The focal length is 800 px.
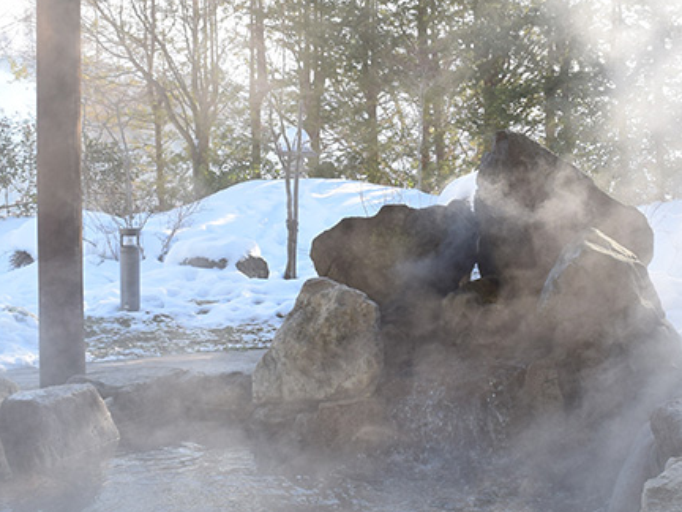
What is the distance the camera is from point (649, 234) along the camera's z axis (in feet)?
16.7

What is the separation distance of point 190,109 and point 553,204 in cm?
1803

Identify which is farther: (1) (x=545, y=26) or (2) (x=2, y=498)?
(1) (x=545, y=26)

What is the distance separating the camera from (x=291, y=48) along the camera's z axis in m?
18.1

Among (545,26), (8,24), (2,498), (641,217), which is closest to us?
(2,498)

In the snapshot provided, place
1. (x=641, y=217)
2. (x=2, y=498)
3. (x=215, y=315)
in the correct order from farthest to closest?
(x=215, y=315), (x=641, y=217), (x=2, y=498)

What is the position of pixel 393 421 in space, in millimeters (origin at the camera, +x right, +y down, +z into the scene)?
(310, 910, 4549)

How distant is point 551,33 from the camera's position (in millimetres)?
15357

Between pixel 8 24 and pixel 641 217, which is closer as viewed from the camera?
pixel 641 217

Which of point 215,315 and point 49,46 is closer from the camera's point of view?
point 49,46

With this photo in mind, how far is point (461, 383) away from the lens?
450cm

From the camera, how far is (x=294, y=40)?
17973 millimetres

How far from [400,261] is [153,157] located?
1825cm

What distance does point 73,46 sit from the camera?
187 inches

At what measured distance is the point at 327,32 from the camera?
17.2 meters

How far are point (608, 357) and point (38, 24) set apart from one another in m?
3.72

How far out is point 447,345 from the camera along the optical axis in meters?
4.88

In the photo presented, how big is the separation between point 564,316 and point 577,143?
1180cm

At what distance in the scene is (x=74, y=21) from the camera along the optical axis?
188 inches

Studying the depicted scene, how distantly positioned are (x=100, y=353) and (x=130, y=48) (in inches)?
586

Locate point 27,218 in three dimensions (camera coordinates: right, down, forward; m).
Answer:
(-5.84, -0.77, 16.41)

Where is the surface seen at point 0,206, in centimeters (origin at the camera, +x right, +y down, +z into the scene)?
(-679, -108, 1764)

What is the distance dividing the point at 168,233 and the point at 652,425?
12133mm
